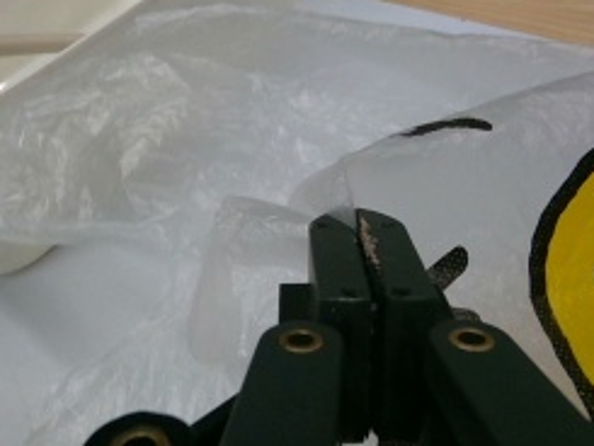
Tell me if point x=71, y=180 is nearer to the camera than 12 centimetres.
no
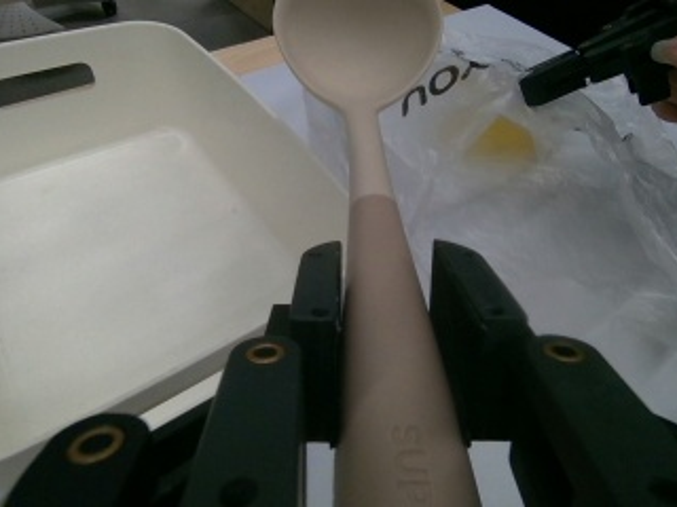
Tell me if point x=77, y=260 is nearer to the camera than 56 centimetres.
yes
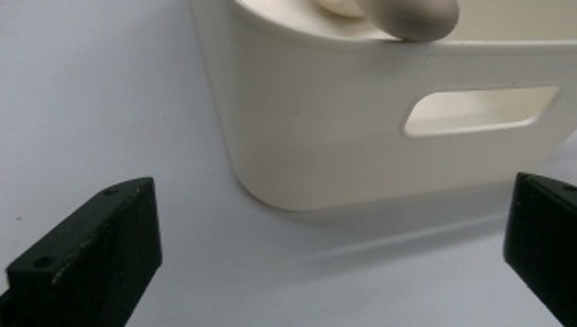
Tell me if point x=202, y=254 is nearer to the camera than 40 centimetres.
yes
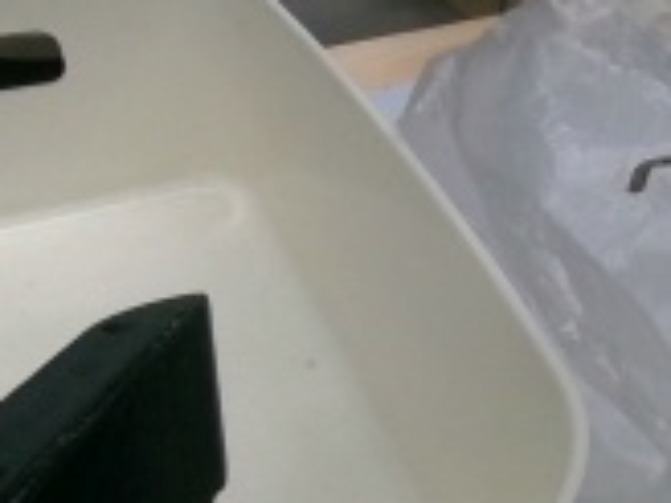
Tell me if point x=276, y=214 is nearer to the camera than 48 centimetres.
yes
